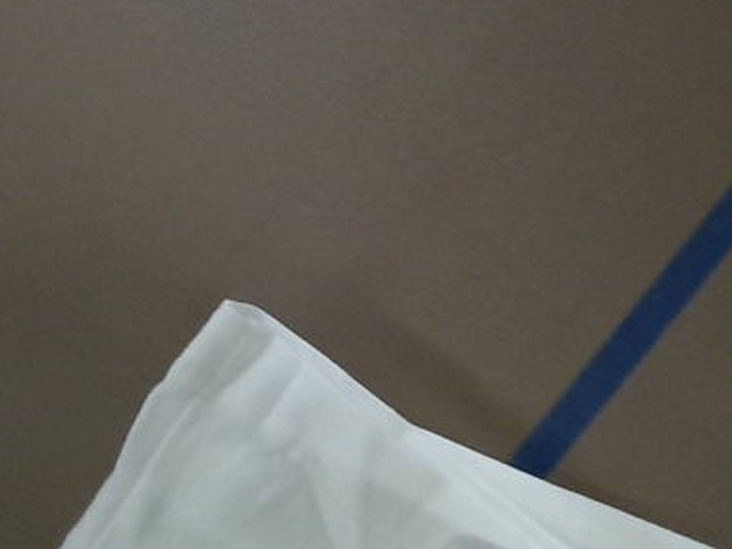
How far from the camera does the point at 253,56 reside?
0.843ft

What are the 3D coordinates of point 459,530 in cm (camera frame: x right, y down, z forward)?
(2.3, 6.4, 22.4)

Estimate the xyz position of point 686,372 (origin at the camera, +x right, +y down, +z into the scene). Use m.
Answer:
(0.082, 0.025, 0.233)

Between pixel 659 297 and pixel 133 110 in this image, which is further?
pixel 133 110

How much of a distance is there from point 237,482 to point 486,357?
74mm

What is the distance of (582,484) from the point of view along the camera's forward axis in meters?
0.232

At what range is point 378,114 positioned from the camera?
0.251 meters

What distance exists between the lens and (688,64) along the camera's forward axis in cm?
24.3

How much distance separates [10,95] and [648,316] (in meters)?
0.194

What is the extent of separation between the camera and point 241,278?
247mm

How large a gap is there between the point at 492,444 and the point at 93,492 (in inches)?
4.35

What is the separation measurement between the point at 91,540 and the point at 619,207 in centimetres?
17.0

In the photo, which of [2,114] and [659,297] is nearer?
[659,297]

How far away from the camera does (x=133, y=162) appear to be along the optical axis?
256 mm

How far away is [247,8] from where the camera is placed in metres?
0.259

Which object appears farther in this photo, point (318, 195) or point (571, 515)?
point (318, 195)

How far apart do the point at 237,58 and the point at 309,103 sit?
26mm

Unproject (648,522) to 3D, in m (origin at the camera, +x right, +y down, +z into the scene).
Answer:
(0.069, 0.061, 0.224)

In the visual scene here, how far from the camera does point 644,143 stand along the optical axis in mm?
242

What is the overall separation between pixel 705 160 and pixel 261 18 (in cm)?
13.0

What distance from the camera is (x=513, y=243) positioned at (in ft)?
0.794
